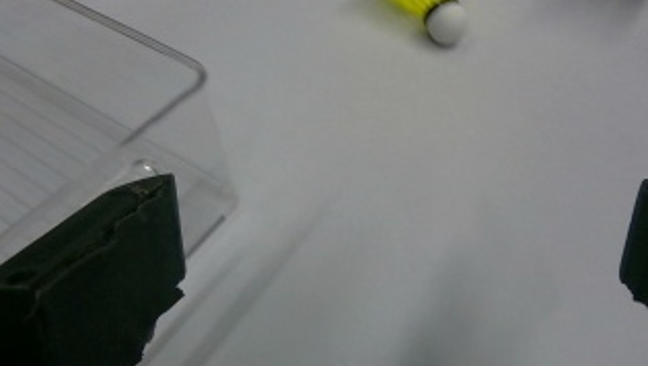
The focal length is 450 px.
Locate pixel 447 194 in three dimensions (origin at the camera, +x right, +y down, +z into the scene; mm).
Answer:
(62, 6, 220)

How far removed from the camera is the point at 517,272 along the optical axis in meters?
0.193

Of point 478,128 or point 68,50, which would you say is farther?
point 68,50

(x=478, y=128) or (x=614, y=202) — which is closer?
(x=614, y=202)

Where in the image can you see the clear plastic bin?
(50, 136)

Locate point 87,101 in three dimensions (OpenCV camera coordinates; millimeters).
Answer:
(-134, -46, 263)

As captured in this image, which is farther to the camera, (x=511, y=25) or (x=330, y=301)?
(x=511, y=25)

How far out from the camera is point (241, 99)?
0.863 ft

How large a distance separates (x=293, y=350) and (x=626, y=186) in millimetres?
187

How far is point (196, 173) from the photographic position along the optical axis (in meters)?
0.227

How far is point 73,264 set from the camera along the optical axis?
0.064 meters

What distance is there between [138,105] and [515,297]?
0.222 m

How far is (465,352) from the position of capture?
0.568 feet

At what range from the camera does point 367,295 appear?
18.9cm

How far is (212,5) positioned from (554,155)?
0.827ft

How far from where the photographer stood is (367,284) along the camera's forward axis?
0.191 m

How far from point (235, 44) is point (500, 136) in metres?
0.179

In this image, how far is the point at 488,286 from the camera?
0.190 metres
